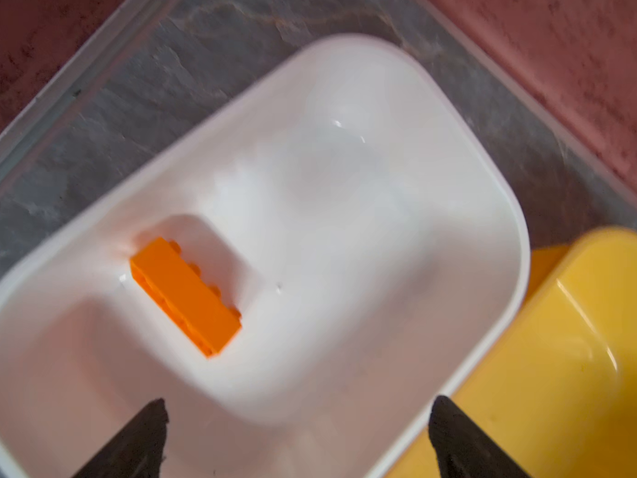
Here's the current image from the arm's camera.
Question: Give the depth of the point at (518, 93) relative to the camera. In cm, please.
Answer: 26.9 cm

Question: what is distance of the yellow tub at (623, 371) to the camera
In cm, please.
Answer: 25.0 cm

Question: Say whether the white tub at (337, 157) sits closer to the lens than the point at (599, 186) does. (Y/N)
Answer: Y

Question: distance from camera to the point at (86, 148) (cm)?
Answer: 18.0 cm

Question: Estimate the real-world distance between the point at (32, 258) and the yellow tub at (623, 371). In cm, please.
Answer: 37.8 cm

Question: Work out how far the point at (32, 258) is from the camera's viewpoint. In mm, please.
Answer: 114 mm

